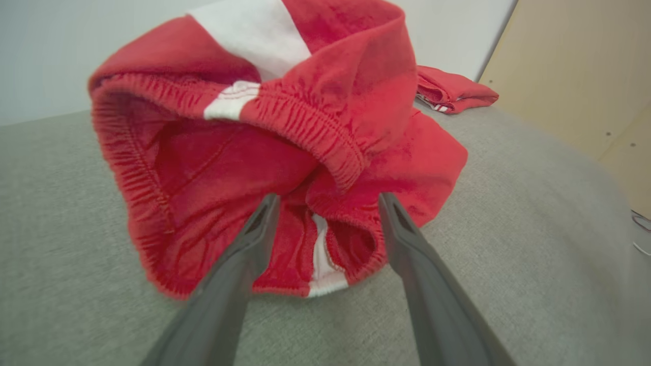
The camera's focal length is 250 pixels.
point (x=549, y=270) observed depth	20 centimeters
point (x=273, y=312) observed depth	13 centimeters
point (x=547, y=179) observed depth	32 centimeters
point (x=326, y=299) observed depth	14 centimeters
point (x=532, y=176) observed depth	31 centimeters
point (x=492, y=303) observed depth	16 centimeters
